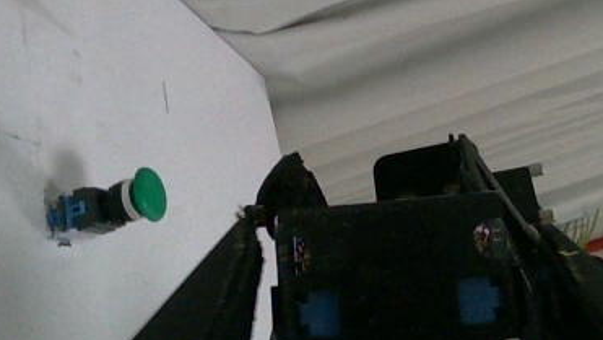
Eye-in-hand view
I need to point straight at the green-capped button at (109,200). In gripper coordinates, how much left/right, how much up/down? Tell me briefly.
The gripper should go 158 mm left and 218 mm down.

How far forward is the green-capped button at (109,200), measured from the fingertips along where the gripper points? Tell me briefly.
Looks like 261 mm.

